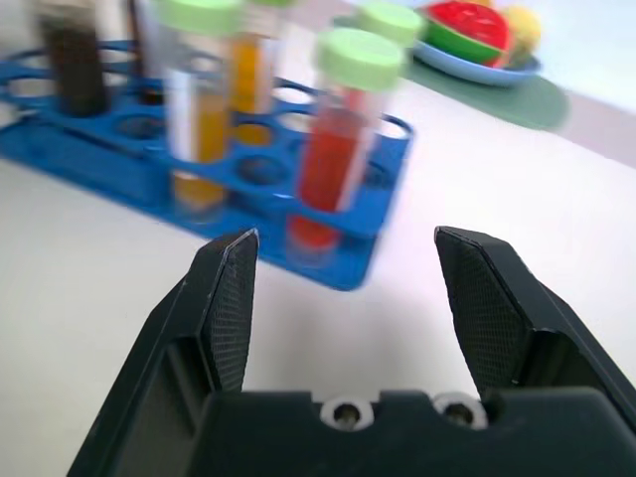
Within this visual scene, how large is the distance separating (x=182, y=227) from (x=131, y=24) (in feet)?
0.394

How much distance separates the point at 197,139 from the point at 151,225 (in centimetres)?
5.5

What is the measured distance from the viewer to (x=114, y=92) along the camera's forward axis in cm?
22.3

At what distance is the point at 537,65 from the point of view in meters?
0.517

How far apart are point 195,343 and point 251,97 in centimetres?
19.9

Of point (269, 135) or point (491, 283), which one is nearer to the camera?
point (491, 283)

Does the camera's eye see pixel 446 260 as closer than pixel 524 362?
No

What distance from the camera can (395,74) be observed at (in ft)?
0.486

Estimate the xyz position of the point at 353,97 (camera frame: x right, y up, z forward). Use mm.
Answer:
(16, 55, 156)

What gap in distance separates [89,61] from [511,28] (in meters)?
0.479

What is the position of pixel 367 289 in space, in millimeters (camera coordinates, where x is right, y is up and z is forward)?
(28, -28, 208)

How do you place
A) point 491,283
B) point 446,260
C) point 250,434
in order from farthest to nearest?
point 446,260 → point 491,283 → point 250,434

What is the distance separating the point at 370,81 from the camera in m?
0.150

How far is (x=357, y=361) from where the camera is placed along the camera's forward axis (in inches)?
6.91

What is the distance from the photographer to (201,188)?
0.672 feet

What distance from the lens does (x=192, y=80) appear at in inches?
6.62

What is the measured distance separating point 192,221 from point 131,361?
0.525 feet

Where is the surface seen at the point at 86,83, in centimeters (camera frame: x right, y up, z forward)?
(-11.6, 7.8, 19.9)

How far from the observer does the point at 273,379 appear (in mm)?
162

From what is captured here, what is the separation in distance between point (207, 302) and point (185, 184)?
14.9cm

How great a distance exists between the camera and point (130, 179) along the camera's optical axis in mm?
210

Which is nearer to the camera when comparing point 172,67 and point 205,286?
point 205,286

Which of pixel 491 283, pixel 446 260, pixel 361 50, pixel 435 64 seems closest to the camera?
pixel 491 283
